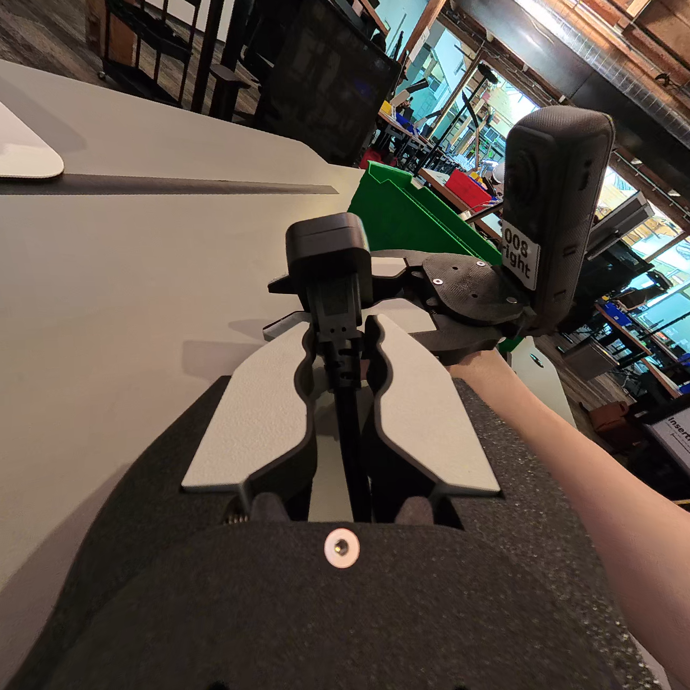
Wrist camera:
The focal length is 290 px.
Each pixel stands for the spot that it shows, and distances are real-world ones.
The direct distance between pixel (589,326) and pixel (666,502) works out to 215.5 inches.
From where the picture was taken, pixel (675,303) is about 191.6 inches away.
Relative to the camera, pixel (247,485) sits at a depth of 2.5 inches.
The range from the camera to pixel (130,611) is 1.7 inches.
